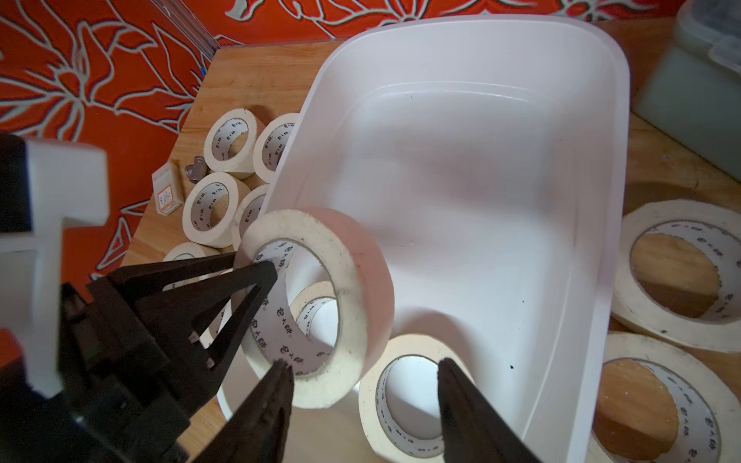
Distance from the claw tips to the art tape roll at pixel 317,228 is estimated at 9 cm.
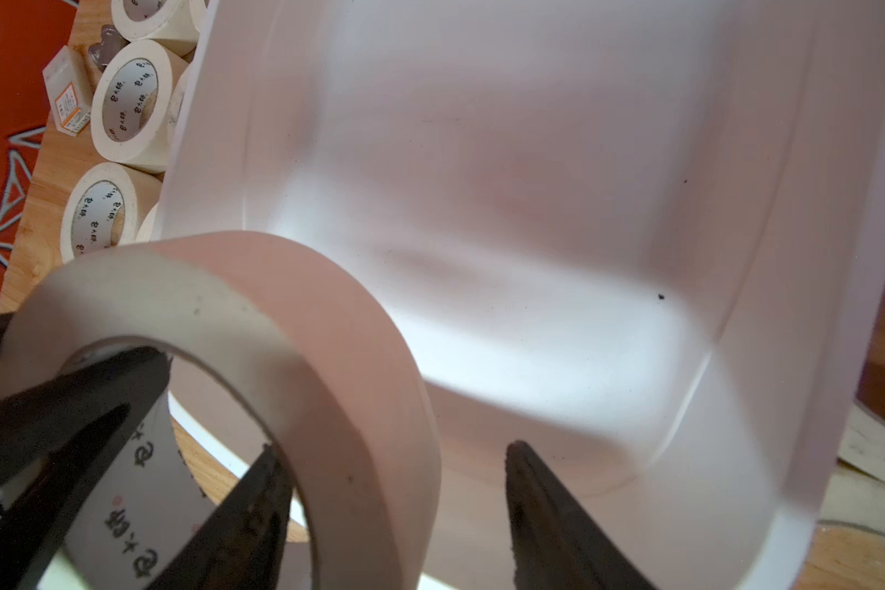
Distance from the claw tips to the art tape roll at pixel 145,68 is estimated at 43 cm.
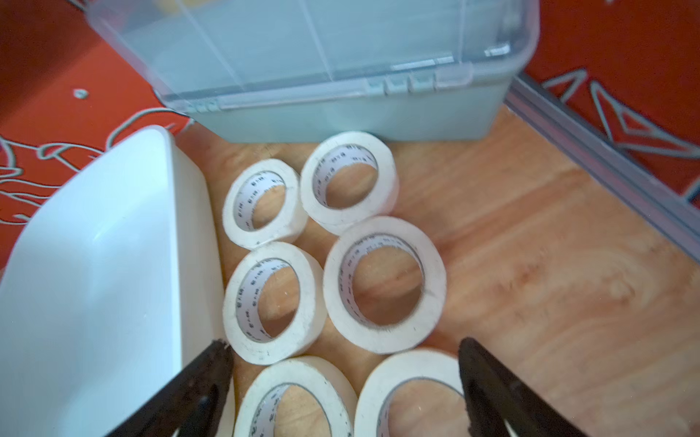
Distance from the claw tips to the art tape roll at pixel 346,149 is estimated at 25 cm.
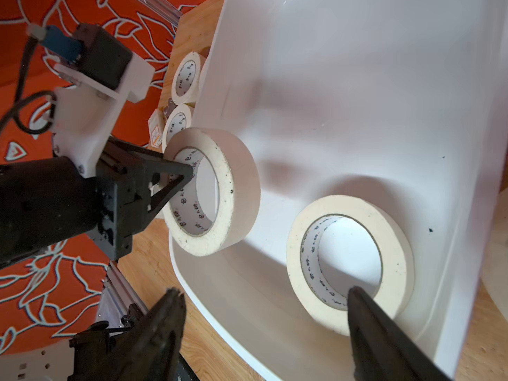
Distance from the claw tips to the art tape roll at pixel 325,303 is estimated at 16 cm.
